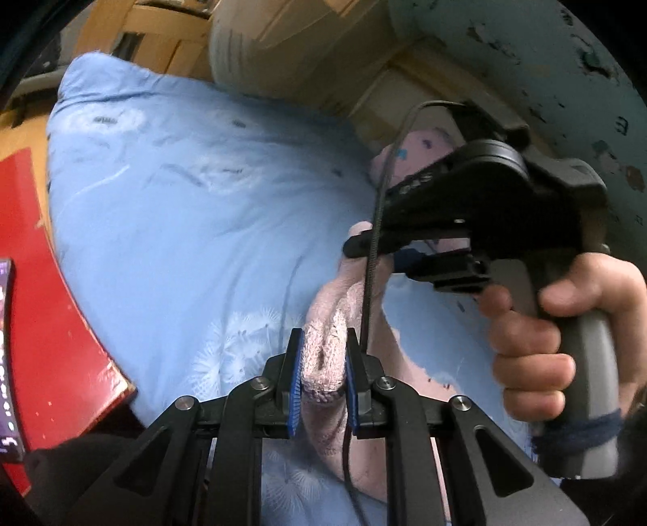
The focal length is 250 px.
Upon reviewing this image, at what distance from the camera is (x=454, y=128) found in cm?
109.2

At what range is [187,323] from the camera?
7.31 inches

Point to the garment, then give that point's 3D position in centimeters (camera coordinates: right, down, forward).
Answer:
(324, 356), at (0.0, 3.9, 11.1)

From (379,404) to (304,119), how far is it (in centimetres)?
124.2

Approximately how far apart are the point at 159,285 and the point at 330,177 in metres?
0.596

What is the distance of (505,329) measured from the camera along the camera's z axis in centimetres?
8.8

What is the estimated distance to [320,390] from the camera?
0.333 ft

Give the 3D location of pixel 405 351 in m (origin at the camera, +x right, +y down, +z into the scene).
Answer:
(0.129, 0.126, 0.362)

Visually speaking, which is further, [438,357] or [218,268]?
[438,357]

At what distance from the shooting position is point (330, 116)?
1.255 m

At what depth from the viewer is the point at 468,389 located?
39.9 centimetres

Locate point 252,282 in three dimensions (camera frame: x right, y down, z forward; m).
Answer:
(-0.080, 0.012, 0.273)

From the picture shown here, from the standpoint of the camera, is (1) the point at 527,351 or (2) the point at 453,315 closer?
(1) the point at 527,351

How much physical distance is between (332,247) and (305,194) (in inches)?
6.09

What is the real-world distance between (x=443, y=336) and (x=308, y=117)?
3.713 ft

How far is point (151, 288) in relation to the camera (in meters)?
0.183

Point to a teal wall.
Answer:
[546, 61]

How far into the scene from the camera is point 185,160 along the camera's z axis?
337 mm
